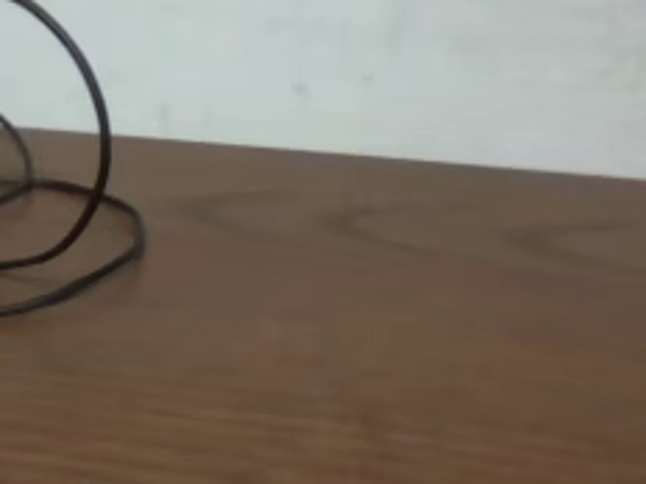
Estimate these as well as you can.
At what distance from the camera does the spot at column 346, row 454 appear (inches)?
=> 14.1 inches
What's the distance from my viewpoint to the spot at column 260, row 159 (inches)?
=> 23.6 inches
If I'm looking through this camera, how far away is the spot at column 15, row 335 (inches)?
=> 15.8 inches
Need depth of the spot at column 15, row 184 from the camera. I need it in inches.
=> 20.8 inches
How far apart, point to point, are the spot at column 366, row 287 and the spot at column 327, row 401 (inches)?
=> 3.9 inches
Looking at this photo, what's the depth of the spot at column 600, row 324 (inches)?
=> 18.5 inches
Order the spot at column 327, row 401 and the spot at column 366, row 287 by distance to the camera: which is closest?
=> the spot at column 327, row 401
Distance, the spot at column 260, row 159 to the spot at column 346, row 454 (inches)?
=> 11.1 inches
